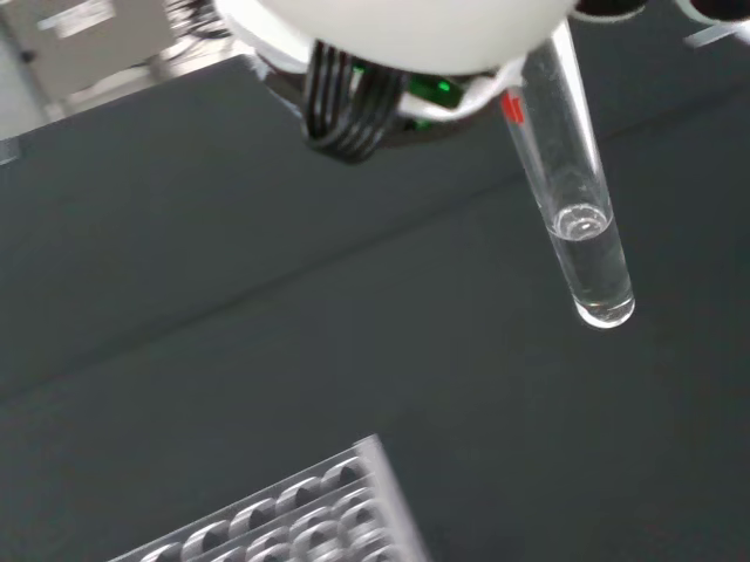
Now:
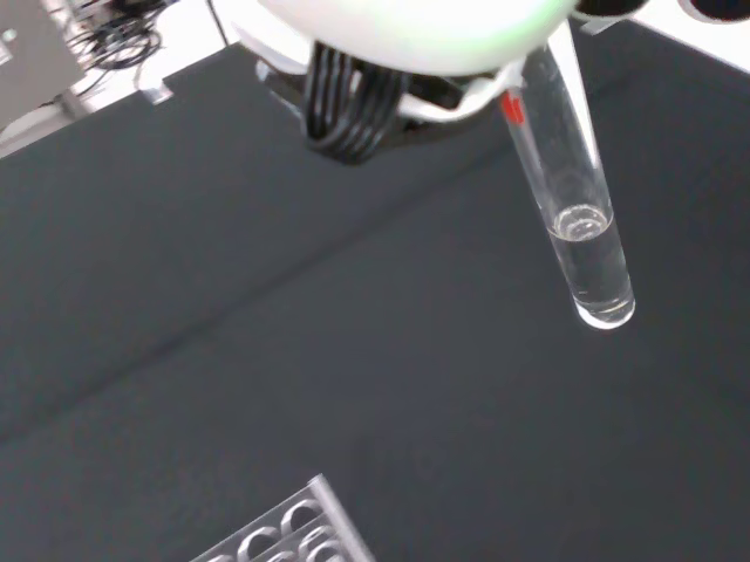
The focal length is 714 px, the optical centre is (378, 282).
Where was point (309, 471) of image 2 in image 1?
[354, 433]
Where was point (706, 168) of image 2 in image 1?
out of view
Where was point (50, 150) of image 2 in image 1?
[145, 103]
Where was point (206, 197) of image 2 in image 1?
[286, 166]
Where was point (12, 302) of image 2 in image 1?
[92, 240]
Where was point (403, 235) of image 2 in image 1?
[473, 227]
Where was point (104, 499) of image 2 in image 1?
[157, 434]
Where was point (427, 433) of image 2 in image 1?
[473, 420]
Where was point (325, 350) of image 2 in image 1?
[382, 326]
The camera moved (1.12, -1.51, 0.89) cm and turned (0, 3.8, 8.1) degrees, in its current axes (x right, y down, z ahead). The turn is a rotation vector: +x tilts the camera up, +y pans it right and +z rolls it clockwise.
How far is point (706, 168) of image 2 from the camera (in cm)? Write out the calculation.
Same point in image 1: out of view, so can't triangulate
Estimated depth ≈ 56.8 cm
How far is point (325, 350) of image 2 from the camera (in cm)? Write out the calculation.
Same point in image 1: (382, 326)
Lens distortion: small
With the camera's turn undone = (382, 326) rotated by (0, -3.8, -8.1) degrees = (341, 328)
Parallax in y = 328 - 350 = -22 px
Pixels from centre = 328 - 282 = 46 px
Depth = (focal length · move down - pixels from centre · move ahead) / parallax = (714 · (-1.51) - 46 · 0.89) / (-22) = (-1078.14 - 40.94) / (-22) = -1119.08 / (-22) = 50.9 cm
